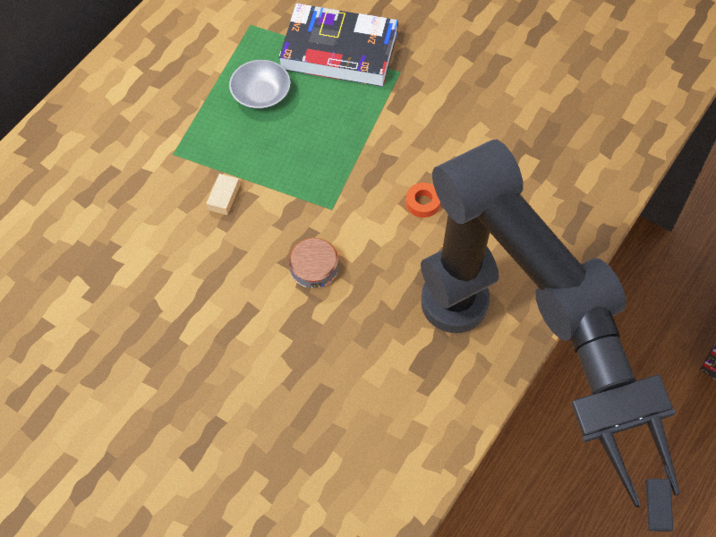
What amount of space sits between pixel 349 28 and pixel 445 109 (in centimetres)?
25.1

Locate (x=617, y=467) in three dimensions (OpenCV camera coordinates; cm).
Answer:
(34.7, 26.6, 144.2)

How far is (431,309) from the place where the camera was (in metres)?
1.799

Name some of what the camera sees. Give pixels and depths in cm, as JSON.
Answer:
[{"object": "bowl", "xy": [259, 83], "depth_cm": 207.0}]

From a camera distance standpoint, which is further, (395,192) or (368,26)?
(368,26)

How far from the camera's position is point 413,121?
6.660 ft

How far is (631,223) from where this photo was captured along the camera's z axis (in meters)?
1.918

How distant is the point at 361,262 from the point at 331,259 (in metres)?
0.063

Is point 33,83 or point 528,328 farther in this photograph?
point 33,83

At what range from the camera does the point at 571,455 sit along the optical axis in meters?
2.653

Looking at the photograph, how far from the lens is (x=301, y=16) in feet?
6.923

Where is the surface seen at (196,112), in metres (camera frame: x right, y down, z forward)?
(-0.306, -0.296, 2.044)

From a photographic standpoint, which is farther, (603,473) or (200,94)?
(603,473)

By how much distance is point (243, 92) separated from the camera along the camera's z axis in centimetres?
205.9

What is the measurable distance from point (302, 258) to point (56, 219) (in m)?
0.456

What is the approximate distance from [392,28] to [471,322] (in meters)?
0.644

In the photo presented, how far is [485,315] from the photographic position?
5.986 ft

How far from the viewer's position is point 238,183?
1.948 m
